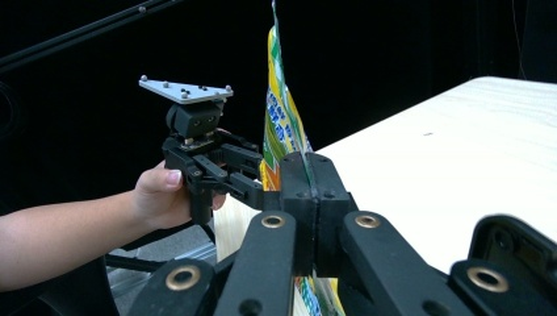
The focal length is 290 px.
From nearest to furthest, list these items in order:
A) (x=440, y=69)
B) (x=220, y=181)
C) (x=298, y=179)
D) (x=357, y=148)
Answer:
(x=298, y=179) → (x=220, y=181) → (x=357, y=148) → (x=440, y=69)

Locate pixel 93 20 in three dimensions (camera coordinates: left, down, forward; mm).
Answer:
(596, -443, 916)

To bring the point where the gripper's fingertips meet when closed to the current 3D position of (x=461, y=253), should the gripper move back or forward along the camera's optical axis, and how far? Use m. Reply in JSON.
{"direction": "forward", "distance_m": 0.161}

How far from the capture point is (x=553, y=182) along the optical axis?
30.6cm

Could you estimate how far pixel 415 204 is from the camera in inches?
13.66

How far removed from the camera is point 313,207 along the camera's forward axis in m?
0.081

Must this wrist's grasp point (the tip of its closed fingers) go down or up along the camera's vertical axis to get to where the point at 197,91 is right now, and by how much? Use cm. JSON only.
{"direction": "up", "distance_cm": 7.2}

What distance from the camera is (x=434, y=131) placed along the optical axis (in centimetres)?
46.9

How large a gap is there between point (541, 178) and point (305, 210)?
1.214 ft

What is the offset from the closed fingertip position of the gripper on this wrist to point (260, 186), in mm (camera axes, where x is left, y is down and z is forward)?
(24, 18, 134)

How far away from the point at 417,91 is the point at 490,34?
0.349 metres

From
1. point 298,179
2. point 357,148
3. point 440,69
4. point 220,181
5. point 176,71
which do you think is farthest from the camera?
point 440,69

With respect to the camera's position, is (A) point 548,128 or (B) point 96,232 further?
(A) point 548,128

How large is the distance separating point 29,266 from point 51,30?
877 millimetres

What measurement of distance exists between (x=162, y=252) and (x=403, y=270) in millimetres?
1617

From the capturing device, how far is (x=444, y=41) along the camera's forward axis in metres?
1.314

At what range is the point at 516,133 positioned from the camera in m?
0.393

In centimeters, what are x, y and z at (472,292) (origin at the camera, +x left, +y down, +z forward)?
(-3.5, 2.4, 5.1)

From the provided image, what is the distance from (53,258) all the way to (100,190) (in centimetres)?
91.9

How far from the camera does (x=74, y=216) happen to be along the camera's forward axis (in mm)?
349

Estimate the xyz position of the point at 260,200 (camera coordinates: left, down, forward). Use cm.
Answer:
(1.5, 3.7, 24.6)

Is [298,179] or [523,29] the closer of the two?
[298,179]

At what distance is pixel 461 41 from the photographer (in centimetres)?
126.5

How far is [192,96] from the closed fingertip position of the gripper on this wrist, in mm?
188

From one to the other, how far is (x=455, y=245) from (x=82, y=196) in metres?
1.293

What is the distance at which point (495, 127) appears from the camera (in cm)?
42.1

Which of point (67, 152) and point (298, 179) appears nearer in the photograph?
point (298, 179)
